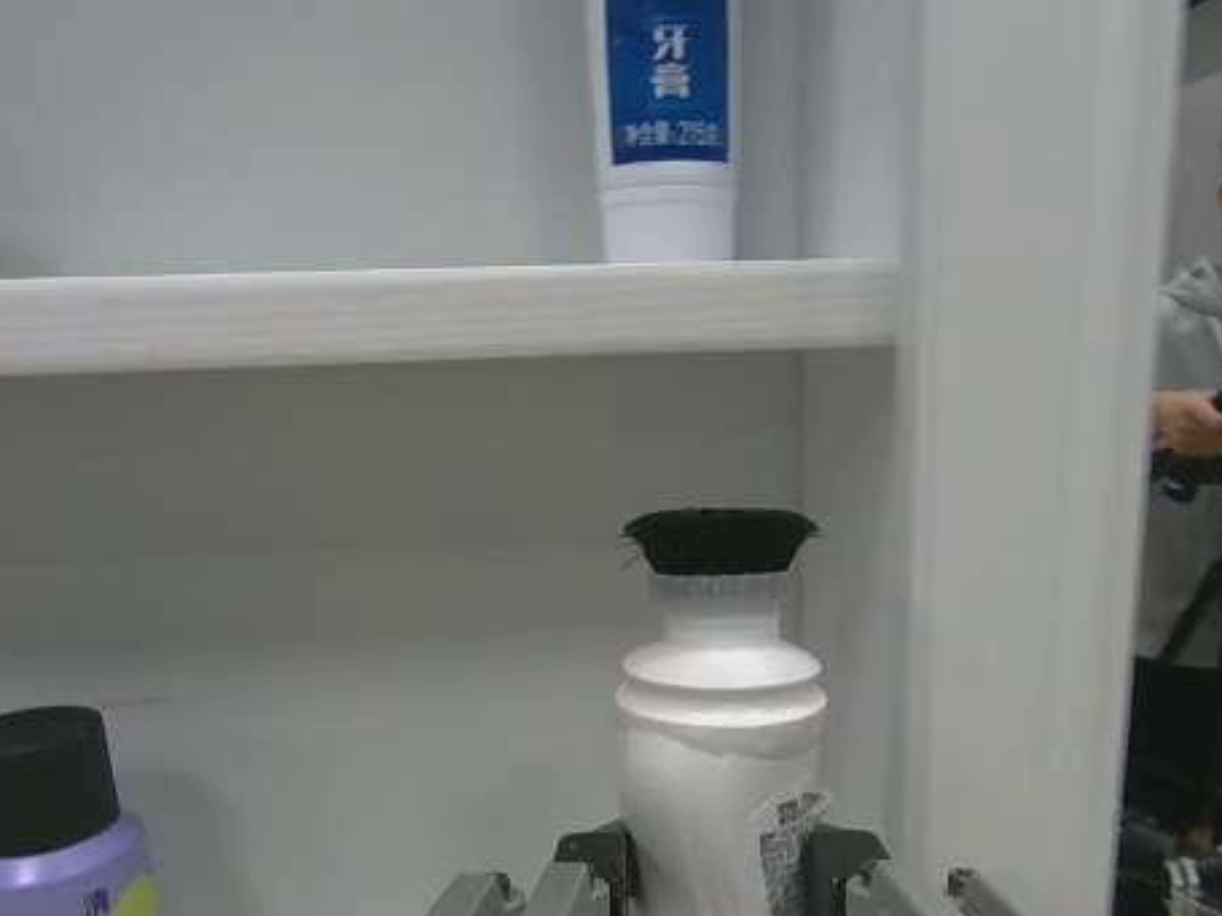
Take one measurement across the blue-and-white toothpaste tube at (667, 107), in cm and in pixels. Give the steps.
True span ≈ 2.9 cm
Endpoints: (600, 110), (732, 106)
Apparent span = √((732 - 600)² + (110 - 106)²) = 132 px
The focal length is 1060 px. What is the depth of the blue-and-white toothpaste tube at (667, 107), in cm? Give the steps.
Depth = focal length × true span / apparent span = 1060 × 2.9 / 132 = 23.3 cm
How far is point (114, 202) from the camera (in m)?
0.259
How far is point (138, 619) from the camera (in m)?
0.284
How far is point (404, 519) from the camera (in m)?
0.285
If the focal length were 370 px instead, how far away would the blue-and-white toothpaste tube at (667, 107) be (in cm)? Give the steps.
Depth = focal length × true span / apparent span = 370 × 2.9 / 132 = 8.1 cm
